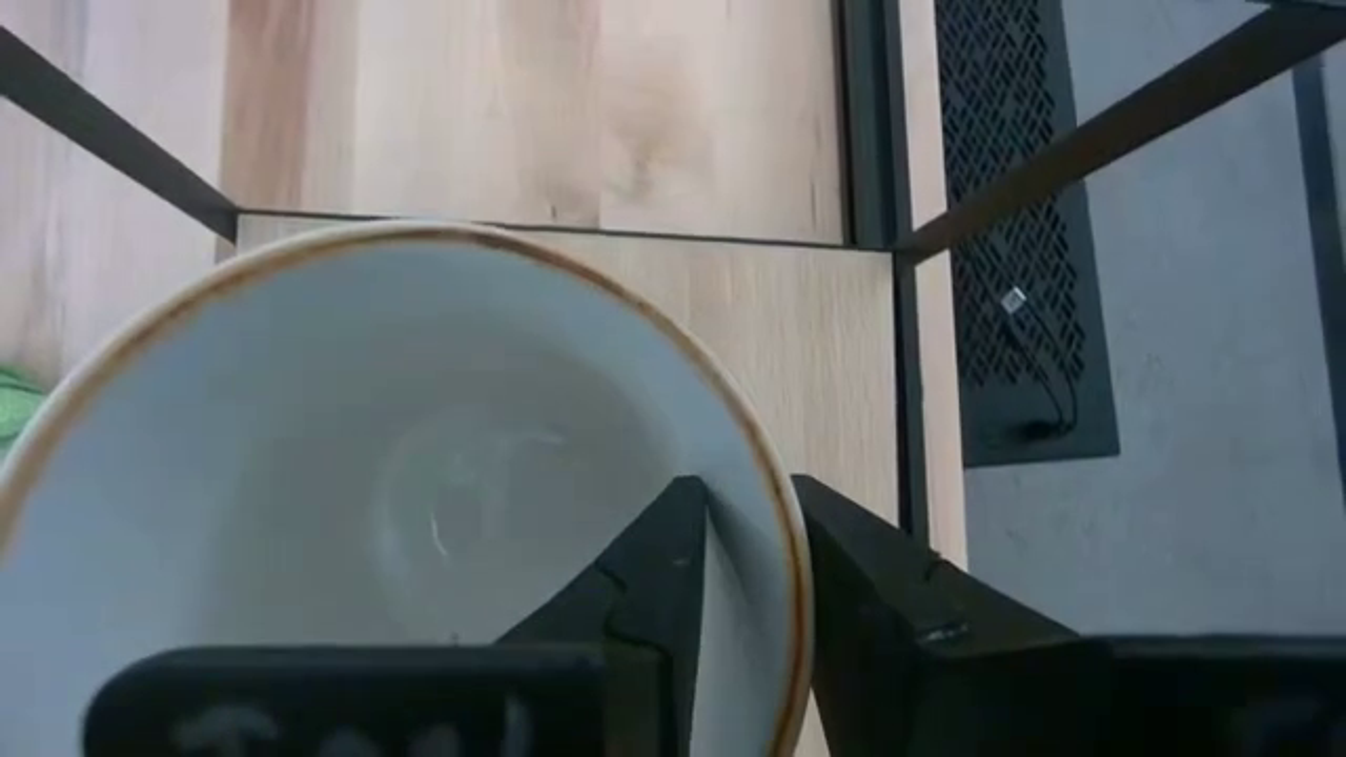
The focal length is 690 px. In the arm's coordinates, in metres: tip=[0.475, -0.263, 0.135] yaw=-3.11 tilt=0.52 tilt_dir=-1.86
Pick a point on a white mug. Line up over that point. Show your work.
White mug: pixel (339, 461)
Where the gripper would land: (741, 497)
Error right in the picture ≈ -0.069 m
Error up in the picture ≈ 0.005 m
Picture right, in the arm's axes = (cos(yaw), sin(yaw)) = (cos(-3.11), sin(-3.11)) = (-1.000, -0.032)
Picture up, in the arm's axes = (-sin(yaw), cos(yaw)) = (0.032, -1.000)
Move = error right × picture right + error up × picture up = -0.069 × (-1.000, -0.032) + 0.005 × (0.032, -1.000) = (0.069, -0.003) m
Goal = tip + move = (0.475, -0.263) + (0.069, -0.003) = (0.544, -0.266) m
Distance to move = √(0.069² + (-0.003)²) = 0.069 m
Lined up before moving (within 0.02 m)? 0.069 ≥ 0.02, so no
